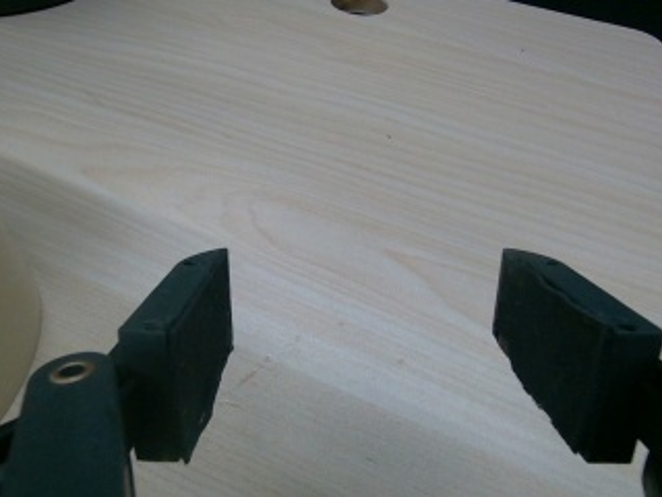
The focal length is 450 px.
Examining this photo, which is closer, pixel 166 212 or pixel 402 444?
pixel 402 444

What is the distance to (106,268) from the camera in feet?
0.62

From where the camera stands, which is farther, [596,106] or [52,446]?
[596,106]

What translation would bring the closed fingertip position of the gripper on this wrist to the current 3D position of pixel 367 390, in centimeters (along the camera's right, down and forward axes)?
(0.6, 4.5, 5.1)

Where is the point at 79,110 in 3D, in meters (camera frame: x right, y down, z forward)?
(-0.145, -0.080, 0.256)

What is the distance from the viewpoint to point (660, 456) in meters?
0.07

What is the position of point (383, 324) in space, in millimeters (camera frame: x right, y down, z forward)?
(21, 30, 181)

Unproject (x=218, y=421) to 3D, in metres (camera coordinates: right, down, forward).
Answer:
(-0.038, 0.059, 0.152)

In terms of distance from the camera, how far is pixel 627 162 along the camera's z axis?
26.6 centimetres

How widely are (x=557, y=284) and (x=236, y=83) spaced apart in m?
0.26

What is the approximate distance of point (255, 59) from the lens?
31.0 centimetres

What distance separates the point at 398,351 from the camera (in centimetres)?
17.4

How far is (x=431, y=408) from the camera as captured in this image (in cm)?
16.1

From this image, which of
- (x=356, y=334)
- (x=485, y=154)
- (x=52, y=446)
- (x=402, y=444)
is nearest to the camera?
(x=52, y=446)

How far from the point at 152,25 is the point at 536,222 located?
299mm

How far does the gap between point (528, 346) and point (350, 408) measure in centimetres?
8.4

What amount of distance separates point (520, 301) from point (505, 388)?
90 mm

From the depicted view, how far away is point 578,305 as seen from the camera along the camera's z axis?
76 millimetres

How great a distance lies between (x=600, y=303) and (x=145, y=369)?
2.92 inches

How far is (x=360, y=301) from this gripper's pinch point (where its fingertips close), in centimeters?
7.7

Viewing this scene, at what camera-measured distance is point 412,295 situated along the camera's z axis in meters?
0.19

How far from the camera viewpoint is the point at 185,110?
0.26 meters

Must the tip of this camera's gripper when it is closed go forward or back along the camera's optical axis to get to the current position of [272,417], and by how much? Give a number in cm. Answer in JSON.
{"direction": "forward", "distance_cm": 4.2}

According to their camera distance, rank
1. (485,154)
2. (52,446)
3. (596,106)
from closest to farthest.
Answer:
(52,446) → (485,154) → (596,106)

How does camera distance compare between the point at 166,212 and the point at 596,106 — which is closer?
the point at 166,212

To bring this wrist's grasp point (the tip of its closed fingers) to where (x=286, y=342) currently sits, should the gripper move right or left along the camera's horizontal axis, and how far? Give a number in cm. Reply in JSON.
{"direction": "left", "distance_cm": 2.4}

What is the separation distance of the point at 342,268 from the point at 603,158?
0.596 ft
